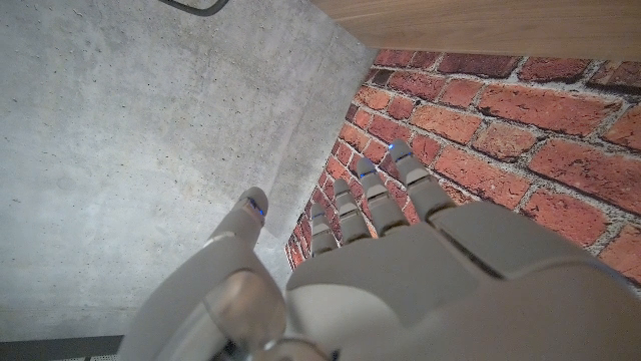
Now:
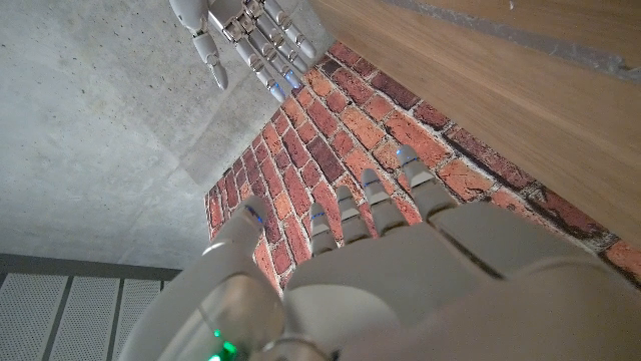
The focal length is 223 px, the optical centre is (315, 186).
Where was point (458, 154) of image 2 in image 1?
[634, 100]
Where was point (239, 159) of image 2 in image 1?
[310, 202]
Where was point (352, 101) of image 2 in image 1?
[420, 100]
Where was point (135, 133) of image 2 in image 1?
[218, 205]
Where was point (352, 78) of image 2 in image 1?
[412, 76]
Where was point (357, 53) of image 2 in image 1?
[409, 50]
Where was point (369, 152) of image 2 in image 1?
[467, 147]
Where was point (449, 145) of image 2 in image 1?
[608, 94]
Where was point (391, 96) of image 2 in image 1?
[473, 73]
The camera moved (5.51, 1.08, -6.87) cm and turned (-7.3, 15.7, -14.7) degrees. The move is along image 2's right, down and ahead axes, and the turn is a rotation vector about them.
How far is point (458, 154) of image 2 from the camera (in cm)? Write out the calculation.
Match in image 1: (634, 100)
Lens distortion: small, but non-square pixels can throw off triangulation
Depth ≈ 47.3 cm
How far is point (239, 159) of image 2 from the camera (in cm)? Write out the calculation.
Match in image 1: (310, 202)
Lens distortion: small
With the camera's turn undone = (310, 202) rotated by (7.3, -15.7, 14.7) degrees = (247, 164)
Shift in x = 247 - 239 = 8 px, too small to triangulate
Depth ≈ 100.9 cm
